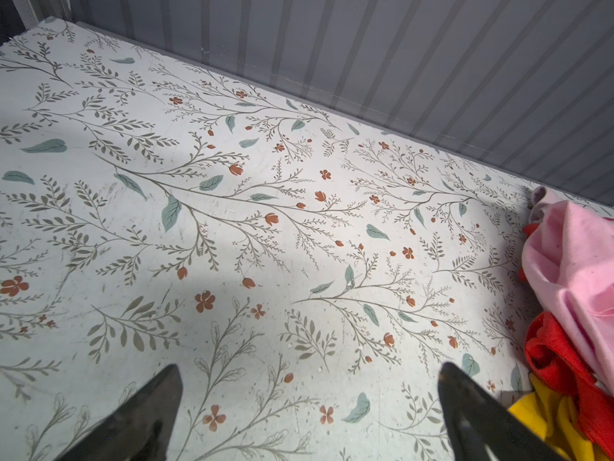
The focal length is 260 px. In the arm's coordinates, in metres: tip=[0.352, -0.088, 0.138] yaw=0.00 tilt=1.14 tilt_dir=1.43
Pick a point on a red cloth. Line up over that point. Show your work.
Red cloth: pixel (558, 365)
Spot straight below the gripper: (257, 412)
Offset right in the image ~ 0.288 m
Offset up in the image ~ 0.037 m
Image right, in the arm's axes = (cos(yaw), sin(yaw)) = (cos(0.00), sin(0.00)) = (1.000, 0.000)
Image up, in the arm's axes = (-sin(yaw), cos(yaw)) = (0.000, 1.000)
Move = offset right * image right + offset up * image up = 0.288 * (1.000, 0.000) + 0.037 * (0.000, 1.000) = (0.288, 0.037) m
Target = tip + move = (0.352, -0.088) + (0.288, 0.037) = (0.640, -0.051) m
Distance to move = sqrt(0.288**2 + 0.037**2) = 0.290 m
Already lined up (within 0.02 m)? 0.290 >= 0.02, so no
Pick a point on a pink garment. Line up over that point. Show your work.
Pink garment: pixel (599, 266)
Spot straight below the gripper: (257, 412)
Offset right in the image ~ 0.334 m
Offset up in the image ~ 0.119 m
Image right, in the arm's axes = (cos(yaw), sin(yaw)) = (cos(0.00), sin(0.00)) = (1.000, 0.000)
Image up, in the arm's axes = (-sin(yaw), cos(yaw)) = (0.000, 1.000)
Move = offset right * image right + offset up * image up = 0.334 * (1.000, 0.000) + 0.119 * (0.000, 1.000) = (0.334, 0.119) m
Target = tip + move = (0.352, -0.088) + (0.334, 0.119) = (0.686, 0.031) m
Distance to move = sqrt(0.334**2 + 0.119**2) = 0.355 m
Already lined up (within 0.02 m)? 0.355 >= 0.02, so no
